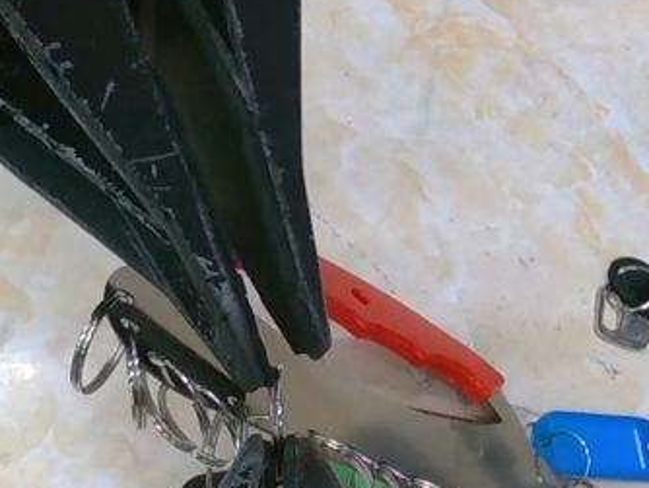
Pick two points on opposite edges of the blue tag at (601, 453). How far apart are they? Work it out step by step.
Real size ≈ 2.0 cm
Edge pixels: (600, 477), (604, 415)
Size in the image = sqrt((604 - 600)^2 + (477 - 415)^2) = 62 px
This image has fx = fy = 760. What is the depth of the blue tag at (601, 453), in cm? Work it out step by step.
Depth = focal length * real size / size in the image = 760 * 2.0 / 62 = 24.5 cm
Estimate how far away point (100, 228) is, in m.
0.16
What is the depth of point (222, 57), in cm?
12.5
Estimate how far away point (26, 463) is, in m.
0.23
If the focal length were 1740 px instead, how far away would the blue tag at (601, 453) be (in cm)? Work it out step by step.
Depth = focal length * real size / size in the image = 1740 * 2.0 / 62 = 56.1 cm
